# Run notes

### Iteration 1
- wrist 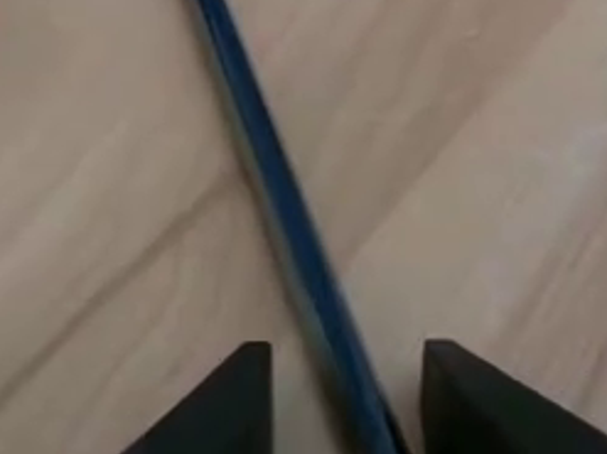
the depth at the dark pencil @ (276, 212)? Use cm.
10.8 centimeters.
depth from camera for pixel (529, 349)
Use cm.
10.1 centimeters.

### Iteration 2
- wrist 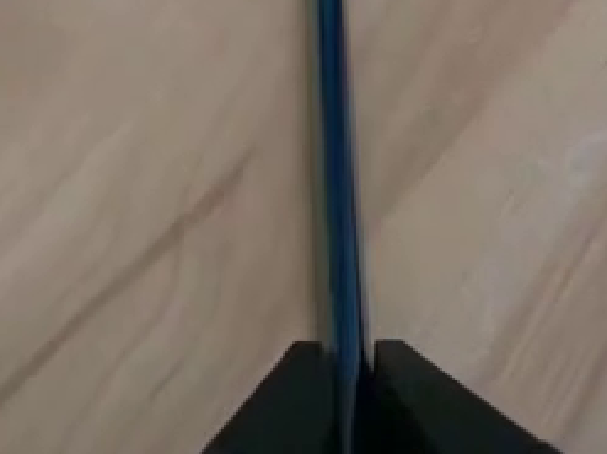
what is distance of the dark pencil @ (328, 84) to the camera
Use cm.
12.6 centimeters.
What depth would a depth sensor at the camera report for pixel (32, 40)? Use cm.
12.8 centimeters.
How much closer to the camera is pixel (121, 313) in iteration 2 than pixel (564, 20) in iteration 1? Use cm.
2.4 centimeters.
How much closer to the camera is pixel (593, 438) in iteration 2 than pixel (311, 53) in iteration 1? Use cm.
2.4 centimeters.
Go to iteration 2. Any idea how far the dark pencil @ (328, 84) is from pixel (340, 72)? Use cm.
0.3 centimeters.
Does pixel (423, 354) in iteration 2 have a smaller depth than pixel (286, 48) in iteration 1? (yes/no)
Yes.
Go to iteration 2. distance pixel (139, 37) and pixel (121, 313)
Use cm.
4.9 centimeters.
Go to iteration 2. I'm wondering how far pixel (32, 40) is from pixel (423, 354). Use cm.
8.0 centimeters.
